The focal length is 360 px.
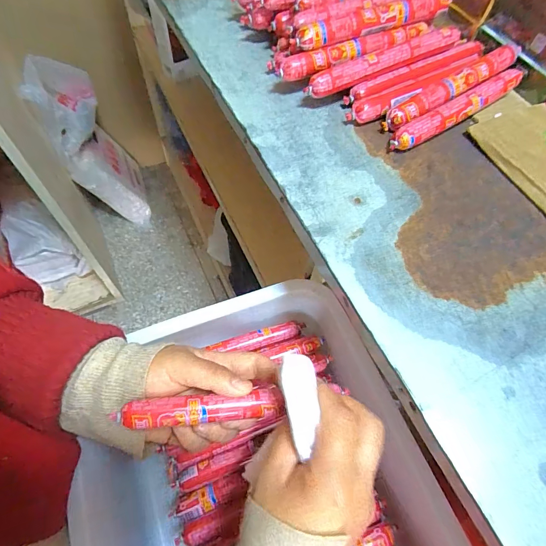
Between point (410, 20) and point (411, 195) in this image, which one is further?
point (410, 20)

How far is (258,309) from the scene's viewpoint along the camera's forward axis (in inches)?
14.06

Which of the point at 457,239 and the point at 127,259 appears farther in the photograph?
the point at 127,259

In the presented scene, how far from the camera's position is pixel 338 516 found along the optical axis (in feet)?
0.623

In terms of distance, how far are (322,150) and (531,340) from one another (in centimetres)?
20.3

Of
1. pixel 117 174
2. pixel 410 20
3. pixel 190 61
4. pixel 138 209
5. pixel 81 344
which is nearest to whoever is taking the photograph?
pixel 81 344

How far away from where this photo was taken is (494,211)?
0.278 m

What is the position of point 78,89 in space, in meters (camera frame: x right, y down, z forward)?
(-0.507, -0.480, 0.934)

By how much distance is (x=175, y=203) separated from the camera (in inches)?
50.46

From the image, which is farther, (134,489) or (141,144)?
(141,144)

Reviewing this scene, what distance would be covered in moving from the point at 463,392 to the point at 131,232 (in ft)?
3.952

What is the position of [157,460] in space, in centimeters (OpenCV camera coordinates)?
(-11.7, 19.0, 36.3)

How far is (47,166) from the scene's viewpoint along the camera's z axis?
92.3cm

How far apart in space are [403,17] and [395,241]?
0.229 metres

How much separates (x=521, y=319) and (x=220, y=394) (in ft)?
0.674

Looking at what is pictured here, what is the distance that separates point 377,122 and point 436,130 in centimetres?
5.0

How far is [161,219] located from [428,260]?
1149 mm

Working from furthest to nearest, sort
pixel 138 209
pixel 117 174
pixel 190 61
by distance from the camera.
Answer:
1. pixel 138 209
2. pixel 117 174
3. pixel 190 61

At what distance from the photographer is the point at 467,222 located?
0.271 meters

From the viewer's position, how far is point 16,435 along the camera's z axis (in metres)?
0.208

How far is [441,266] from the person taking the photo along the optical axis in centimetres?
24.8

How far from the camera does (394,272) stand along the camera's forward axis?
24.3 cm

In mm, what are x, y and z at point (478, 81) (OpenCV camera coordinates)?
(187, -175, 326)
